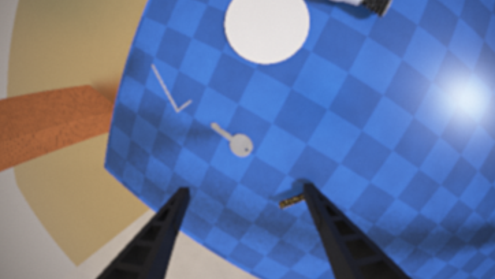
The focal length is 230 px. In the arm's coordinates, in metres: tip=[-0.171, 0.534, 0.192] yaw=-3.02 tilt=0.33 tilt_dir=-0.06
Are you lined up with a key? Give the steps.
Key: pixel (235, 141)
Spot straight below the gripper: (280, 137)
Gap right in the image ≈ -0.052 m
Gap up in the image ≈ -0.008 m
Image right, in the arm's axes = (cos(yaw), sin(yaw)) = (cos(-3.02), sin(-3.02)) = (-0.993, -0.121)
Image up, in the arm's axes = (-sin(yaw), cos(yaw)) = (0.121, -0.993)
Move = gap right * image right + gap up * image up = -0.052 * (-0.993, -0.121) + (-0.008) * (0.121, -0.993) = (0.051, 0.014) m
New position = tip + move = (-0.171, 0.534) + (0.051, 0.014) = (-0.120, 0.548) m
Distance to move = sqrt(0.051^2 + 0.014^2) = 0.053 m
Lined up (within 0.02 m)? 0.053 >= 0.02, so no
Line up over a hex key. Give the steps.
Hex key: pixel (168, 93)
Spot straight below the gripper: (280, 137)
Gap right in the image ≈ -0.143 m
Gap up in the image ≈ 0.049 m
Image right, in the arm's axes = (cos(yaw), sin(yaw)) = (cos(-3.02), sin(-3.02)) = (-0.993, -0.121)
Image up, in the arm's axes = (-sin(yaw), cos(yaw)) = (0.121, -0.993)
Move = gap right * image right + gap up * image up = -0.143 * (-0.993, -0.121) + 0.049 * (0.121, -0.993) = (0.148, -0.031) m
New position = tip + move = (-0.171, 0.534) + (0.148, -0.031) = (-0.023, 0.503) m
Distance to move = sqrt(0.148^2 + (-0.031)^2) = 0.151 m
Lined up before moving (within 0.02 m)? 0.151 >= 0.02, so no
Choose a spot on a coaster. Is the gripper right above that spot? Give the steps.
Coaster: pixel (267, 22)
Spot straight below the gripper: (280, 137)
Gap right in the image ≈ -0.013 m
Gap up in the image ≈ 0.124 m
Image right, in the arm's axes = (cos(yaw), sin(yaw)) = (cos(-3.02), sin(-3.02)) = (-0.993, -0.121)
Image up, in the arm's axes = (-sin(yaw), cos(yaw)) = (0.121, -0.993)
Move = gap right * image right + gap up * image up = -0.013 * (-0.993, -0.121) + 0.124 * (0.121, -0.993) = (0.028, -0.122) m
New position = tip + move = (-0.171, 0.534) + (0.028, -0.122) = (-0.143, 0.412) m
Distance to move = sqrt(0.028^2 + (-0.122)^2) = 0.125 m
Lined up (within 0.02 m)? 0.125 >= 0.02, so no
